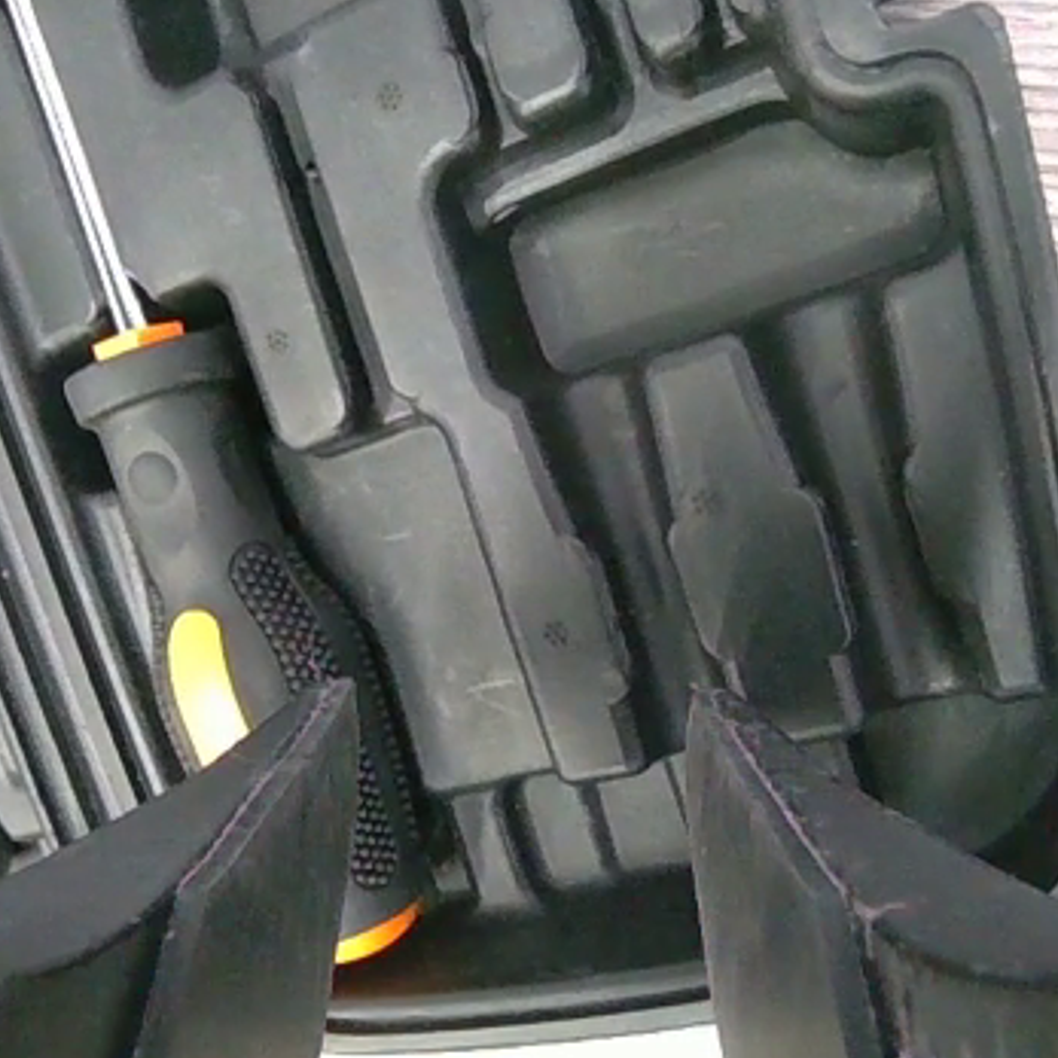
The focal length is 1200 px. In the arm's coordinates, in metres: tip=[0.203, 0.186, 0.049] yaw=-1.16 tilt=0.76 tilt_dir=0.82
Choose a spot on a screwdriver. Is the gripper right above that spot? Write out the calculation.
Screwdriver: pixel (257, 629)
Going straight down, the gripper lands at: (555, 683)
Error right in the image ≈ -0.042 m
Error up in the image ≈ 0.005 m
Image right, in the arm's axes = (cos(yaw), sin(yaw)) = (cos(-1.16), sin(-1.16)) = (0.399, -0.917)
Image up, in the arm's axes = (-sin(yaw), cos(yaw)) = (0.917, 0.399)
Move = error right × image right + error up × image up = -0.042 × (0.399, -0.917) + 0.005 × (0.917, 0.399) = (-0.012, 0.041) m
New position = tip + move = (0.203, 0.186) + (-0.012, 0.041) = (0.191, 0.227) m
Length of the move = √((-0.012)² + 0.041²) = 0.043 m
Lined up (within 0.02 m)? 0.043 ≥ 0.02, so no
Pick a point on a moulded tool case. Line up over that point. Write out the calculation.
Moulded tool case: pixel (623, 257)
Going straight down, the gripper lands at: (555, 683)
Error right in the image ≈ 0.006 m
Error up in the image ≈ 0.056 m
Image right, in the arm's axes = (cos(yaw), sin(yaw)) = (cos(-1.16), sin(-1.16)) = (0.399, -0.917)
Image up, in the arm's axes = (-sin(yaw), cos(yaw)) = (0.917, 0.399)
Move = error right × image right + error up × image up = 0.006 × (0.399, -0.917) + 0.056 × (0.917, 0.399) = (0.054, 0.017) m
New position = tip + move = (0.203, 0.186) + (0.054, 0.017) = (0.257, 0.203) m
Length of the move = √(0.054² + 0.017²) = 0.057 m
Lined up before moving (within 0.02 m)? 0.057 ≥ 0.02, so no
